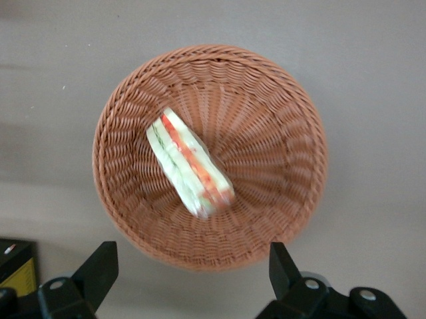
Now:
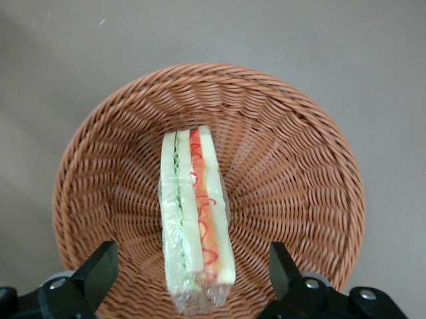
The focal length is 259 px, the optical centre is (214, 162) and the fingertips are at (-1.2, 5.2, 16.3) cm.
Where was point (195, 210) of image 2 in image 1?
[185, 161]
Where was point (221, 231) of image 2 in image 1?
[205, 163]
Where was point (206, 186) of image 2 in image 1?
[185, 143]
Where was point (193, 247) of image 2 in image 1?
[193, 181]
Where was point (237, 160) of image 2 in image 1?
[203, 116]
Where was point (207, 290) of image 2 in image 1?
[213, 199]
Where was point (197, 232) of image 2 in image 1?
[192, 172]
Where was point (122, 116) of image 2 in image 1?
[112, 137]
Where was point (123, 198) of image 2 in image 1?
[150, 189]
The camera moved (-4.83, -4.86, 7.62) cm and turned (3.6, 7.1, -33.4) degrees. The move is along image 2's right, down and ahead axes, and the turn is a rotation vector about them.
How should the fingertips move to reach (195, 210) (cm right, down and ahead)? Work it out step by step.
In image 1: (185, 161)
Lens distortion: small
Without the rotation = (185, 161) rotated by (-3.6, -7.1, 33.4) degrees = (155, 151)
Disparity in y = 151 − 210 = -59 px
Pixels from centre = 151 − 162 = -11 px
Depth = (focal length × move down − pixels from centre × move ahead) / disparity = (259 × (-4.86) − (-11) × 7.62) / (-59) = (-1258.74 − (-83.82)) / (-59) = -1174.92 / (-59) = 19.9 cm
Right of the camera = (x − centre x) × depth / focal length = (195 − 214) × 19.9 / 259 = -1.5 cm
Down from the camera = (y − centre y) × depth / focal length = (210 − 162) × 19.9 / 259 = 3.7 cm
Offset = (right, down, depth) − fingertips = (-1.5, 3.7, 19.9) − (-1.2, 5.2, 16.3) = (-0.3, -1.5, 3.6) cm
Between the fingers? no
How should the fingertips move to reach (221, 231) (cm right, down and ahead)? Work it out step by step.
In image 1: (205, 163)
Lens distortion: small
Without the rotation = (205, 163) rotated by (-3.6, -7.1, 33.4) degrees = (171, 164)
Disparity in y = 164 − 231 = -67 px
Pixels from centre = 164 − 162 = 2 px
Depth = (focal length × move down − pixels from centre × move ahead) / disparity = (259 × (-4.86) − 2 × 7.62) / (-67) = (-1258.74 − 15.24) / (-67) = -1273.98 / (-67) = 19.0 cm
Right of the camera = (x − centre x) × depth / focal length = (221 − 214) × 19.0 / 259 = 0.5 cm
Down from the camera = (y − centre y) × depth / focal length = (231 − 162) × 19.0 / 259 = 5.1 cm
Offset = (right, down, depth) − fingertips = (0.5, 5.1, 19.0) − (-1.2, 5.2, 16.3) = (1.7, -0.1, 2.7) cm
Between the fingers? no
